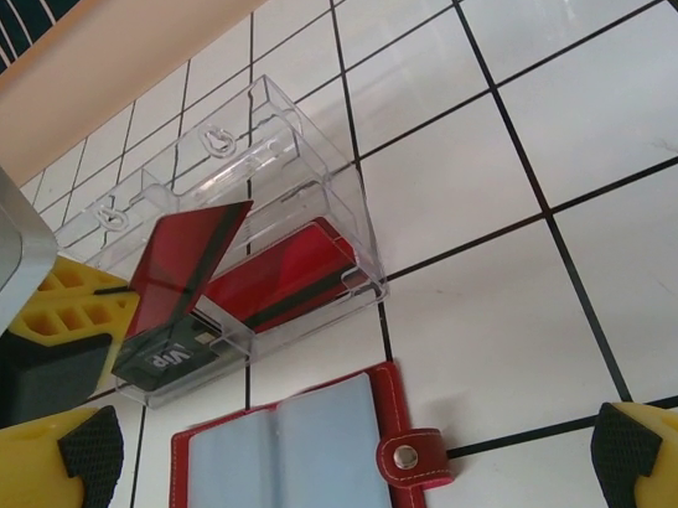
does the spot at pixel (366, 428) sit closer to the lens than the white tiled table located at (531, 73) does Yes
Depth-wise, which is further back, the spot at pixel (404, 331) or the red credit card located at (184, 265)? spot at pixel (404, 331)
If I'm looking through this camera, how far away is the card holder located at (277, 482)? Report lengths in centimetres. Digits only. 25.5
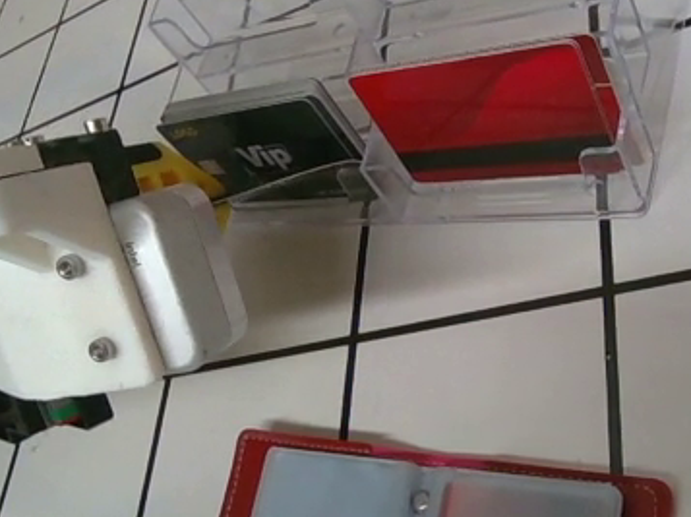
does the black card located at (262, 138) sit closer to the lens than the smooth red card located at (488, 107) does No
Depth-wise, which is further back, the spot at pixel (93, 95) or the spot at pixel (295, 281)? spot at pixel (93, 95)
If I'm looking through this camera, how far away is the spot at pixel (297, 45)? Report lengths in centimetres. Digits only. 40.5
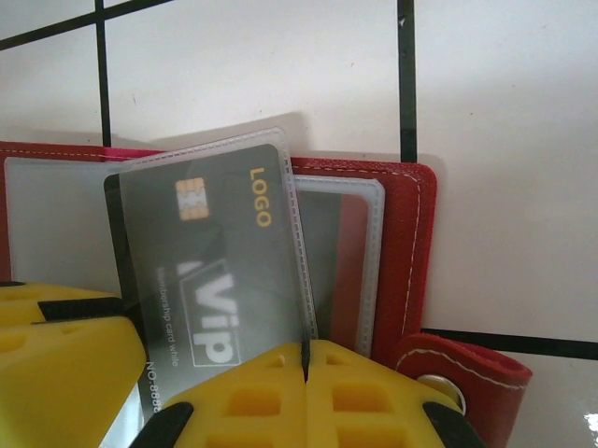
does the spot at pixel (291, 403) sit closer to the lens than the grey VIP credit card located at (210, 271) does Yes
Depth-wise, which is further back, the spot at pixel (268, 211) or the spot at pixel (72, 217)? spot at pixel (72, 217)
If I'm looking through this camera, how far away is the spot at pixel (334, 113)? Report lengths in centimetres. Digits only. 9.7
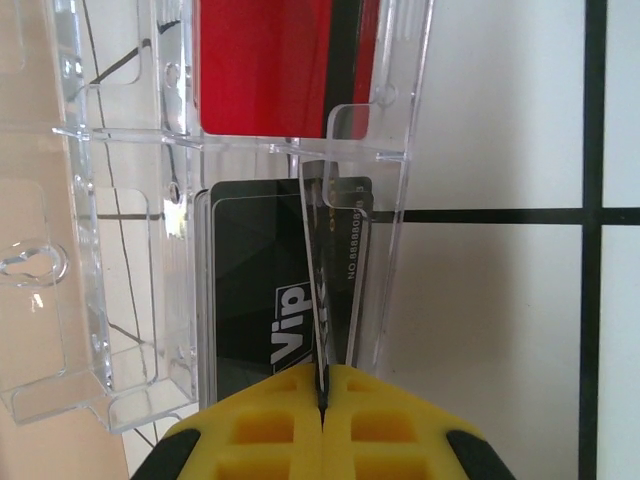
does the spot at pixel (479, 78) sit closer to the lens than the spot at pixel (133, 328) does Yes
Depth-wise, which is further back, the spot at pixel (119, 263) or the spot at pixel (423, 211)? spot at pixel (119, 263)
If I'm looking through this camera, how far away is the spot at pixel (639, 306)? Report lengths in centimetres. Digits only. 8.7
